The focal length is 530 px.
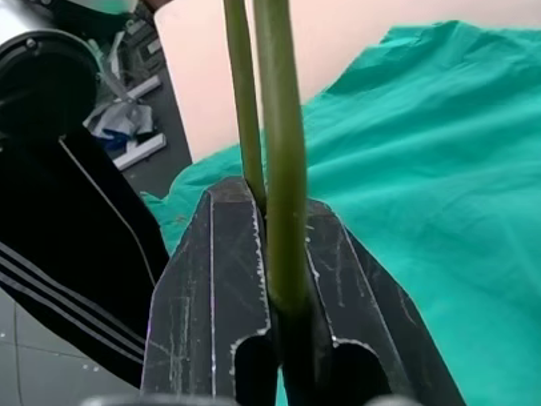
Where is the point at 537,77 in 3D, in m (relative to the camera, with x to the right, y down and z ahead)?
(0.153, -0.072, 0.311)

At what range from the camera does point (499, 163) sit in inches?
11.54

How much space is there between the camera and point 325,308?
0.064 m

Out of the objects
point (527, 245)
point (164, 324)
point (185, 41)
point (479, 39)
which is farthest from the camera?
point (185, 41)

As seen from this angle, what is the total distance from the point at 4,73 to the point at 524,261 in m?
0.260

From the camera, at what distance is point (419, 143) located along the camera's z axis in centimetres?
32.0

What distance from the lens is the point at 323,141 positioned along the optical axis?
356 mm

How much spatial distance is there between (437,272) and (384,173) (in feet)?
0.247

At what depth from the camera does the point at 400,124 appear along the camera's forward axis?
1.102 feet

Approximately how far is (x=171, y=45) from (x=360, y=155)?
34.5cm

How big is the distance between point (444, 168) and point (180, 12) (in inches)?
17.76

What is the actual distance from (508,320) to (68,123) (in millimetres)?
241

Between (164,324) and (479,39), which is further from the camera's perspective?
(479,39)

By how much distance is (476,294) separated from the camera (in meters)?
0.254

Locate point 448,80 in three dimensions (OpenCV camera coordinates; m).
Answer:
(0.110, -0.077, 0.334)

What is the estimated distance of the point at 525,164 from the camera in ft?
0.906

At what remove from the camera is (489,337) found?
239 mm

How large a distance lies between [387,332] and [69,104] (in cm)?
25.8

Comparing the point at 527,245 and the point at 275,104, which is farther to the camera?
the point at 527,245

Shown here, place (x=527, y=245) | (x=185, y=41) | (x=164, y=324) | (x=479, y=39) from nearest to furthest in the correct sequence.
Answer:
1. (x=164, y=324)
2. (x=527, y=245)
3. (x=479, y=39)
4. (x=185, y=41)

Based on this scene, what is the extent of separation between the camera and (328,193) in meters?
0.333

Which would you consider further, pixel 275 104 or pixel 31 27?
pixel 31 27

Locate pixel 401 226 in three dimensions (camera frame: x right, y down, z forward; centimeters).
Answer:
(7.0, 1.2, 29.2)
